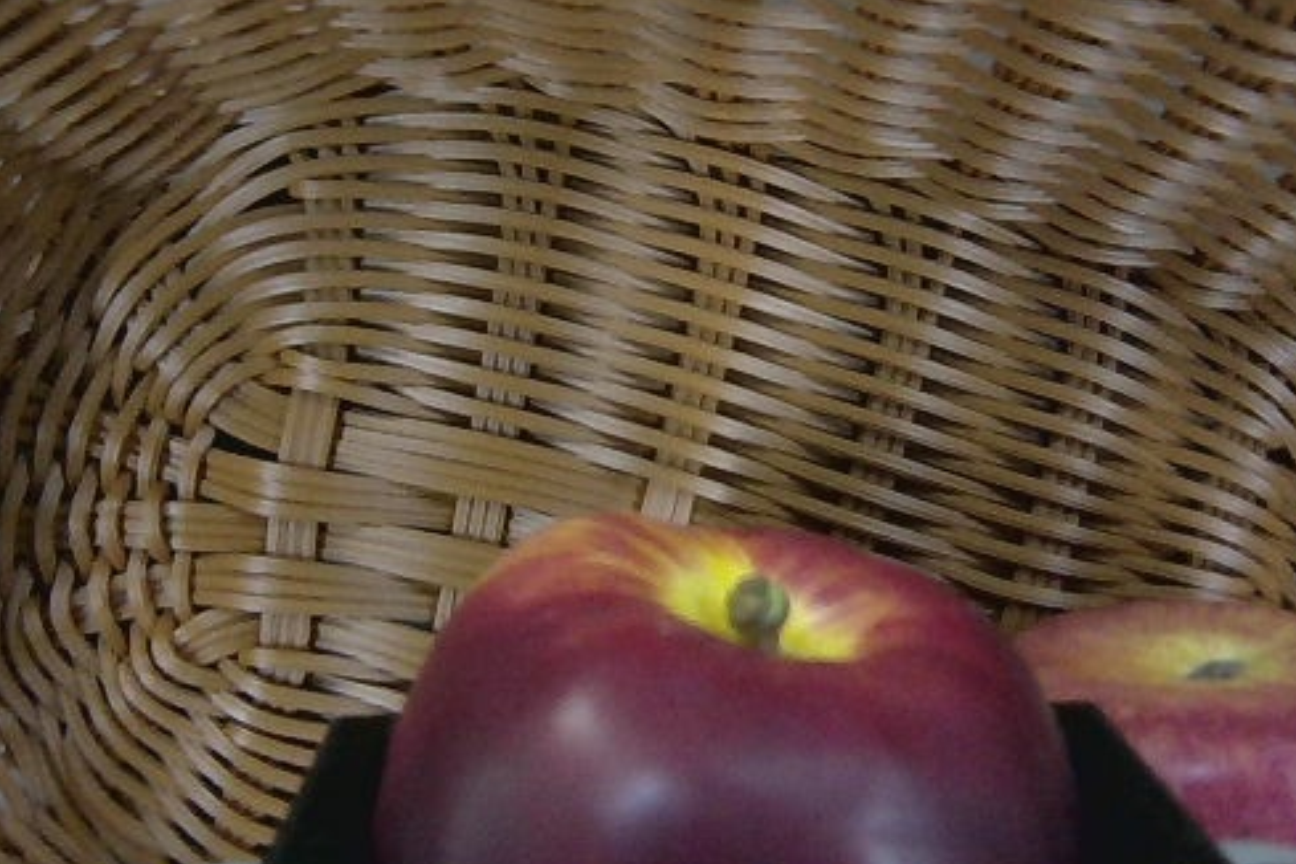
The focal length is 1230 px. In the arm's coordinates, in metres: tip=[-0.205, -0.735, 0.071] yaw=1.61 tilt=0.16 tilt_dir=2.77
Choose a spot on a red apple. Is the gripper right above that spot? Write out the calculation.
Red apple: pixel (701, 735)
Where the gripper would land: (711, 753)
Offset right in the picture: about -0.005 m
Offset up in the picture: about 0.014 m
Picture right, in the arm's axes = (cos(yaw), sin(yaw)) = (cos(1.61), sin(1.61)) = (-0.039, 0.999)
Picture up, in the arm's axes = (-sin(yaw), cos(yaw)) = (-0.999, -0.039)
Move = offset right * picture right + offset up * picture up = -0.005 * (-0.039, 0.999) + 0.014 * (-0.999, -0.039) = (-0.014, -0.006) m
Goal = tip + move = (-0.205, -0.735) + (-0.014, -0.006) = (-0.219, -0.741) m
Distance to move = sqrt((-0.014)^2 + (-0.006)^2) = 0.015 m
Lined up (within 0.02 m)? 0.015 < 0.02, so yes
